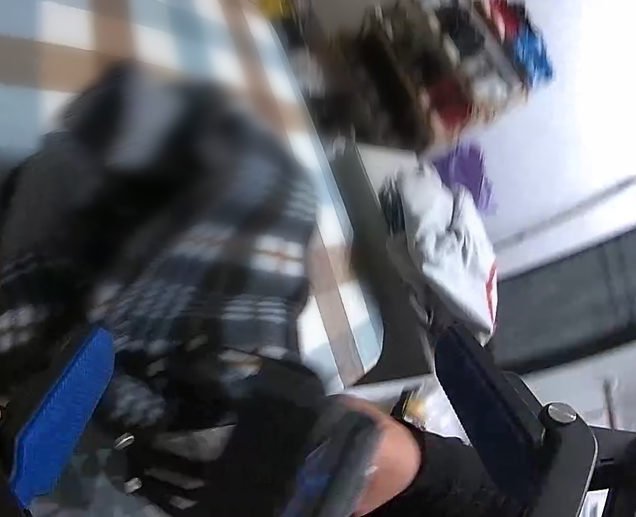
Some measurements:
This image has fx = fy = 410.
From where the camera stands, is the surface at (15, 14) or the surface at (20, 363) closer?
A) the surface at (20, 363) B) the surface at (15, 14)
A
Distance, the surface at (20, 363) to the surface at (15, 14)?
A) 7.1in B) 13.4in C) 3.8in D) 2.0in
B
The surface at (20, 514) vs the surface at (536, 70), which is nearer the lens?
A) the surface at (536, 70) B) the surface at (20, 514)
B
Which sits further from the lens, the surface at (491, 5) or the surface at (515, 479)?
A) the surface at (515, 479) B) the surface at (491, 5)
B
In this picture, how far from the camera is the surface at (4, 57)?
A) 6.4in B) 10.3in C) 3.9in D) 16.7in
B
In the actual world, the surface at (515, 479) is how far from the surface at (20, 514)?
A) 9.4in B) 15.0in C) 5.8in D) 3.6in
D
